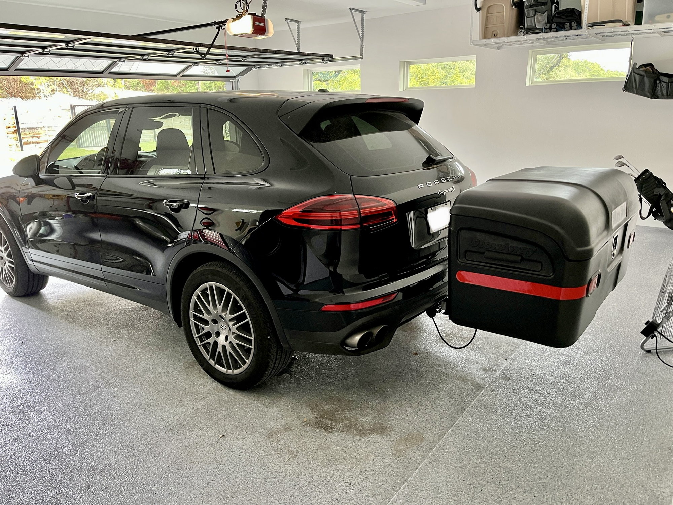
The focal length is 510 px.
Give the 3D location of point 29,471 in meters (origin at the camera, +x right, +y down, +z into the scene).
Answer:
(-1.30, 0.92, 2.17)

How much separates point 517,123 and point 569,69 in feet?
3.41

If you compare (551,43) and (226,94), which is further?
(551,43)

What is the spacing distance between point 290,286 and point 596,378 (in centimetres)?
177

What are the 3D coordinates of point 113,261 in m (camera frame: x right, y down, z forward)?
(-1.36, 0.05, 3.14)

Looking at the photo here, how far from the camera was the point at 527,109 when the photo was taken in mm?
8047

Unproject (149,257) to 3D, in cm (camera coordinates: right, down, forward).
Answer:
(-105, 3, 289)

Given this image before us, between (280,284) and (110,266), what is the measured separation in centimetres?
139

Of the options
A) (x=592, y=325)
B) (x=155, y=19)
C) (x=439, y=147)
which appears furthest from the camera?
(x=155, y=19)

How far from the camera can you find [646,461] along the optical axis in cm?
211

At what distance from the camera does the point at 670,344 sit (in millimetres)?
3178

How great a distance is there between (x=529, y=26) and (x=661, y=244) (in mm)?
3070

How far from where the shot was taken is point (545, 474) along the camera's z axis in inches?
80.8

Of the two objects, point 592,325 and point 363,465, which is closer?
point 363,465

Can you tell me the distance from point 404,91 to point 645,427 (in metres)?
8.14

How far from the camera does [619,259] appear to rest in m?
2.52

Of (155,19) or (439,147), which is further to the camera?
(155,19)

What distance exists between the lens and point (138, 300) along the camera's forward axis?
10.2 feet

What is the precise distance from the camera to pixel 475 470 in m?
2.08

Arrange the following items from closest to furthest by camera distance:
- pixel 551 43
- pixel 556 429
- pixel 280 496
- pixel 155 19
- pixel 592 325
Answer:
pixel 280 496
pixel 556 429
pixel 592 325
pixel 551 43
pixel 155 19

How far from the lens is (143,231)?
287 cm

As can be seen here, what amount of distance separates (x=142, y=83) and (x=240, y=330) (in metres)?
9.31

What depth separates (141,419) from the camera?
2514 mm
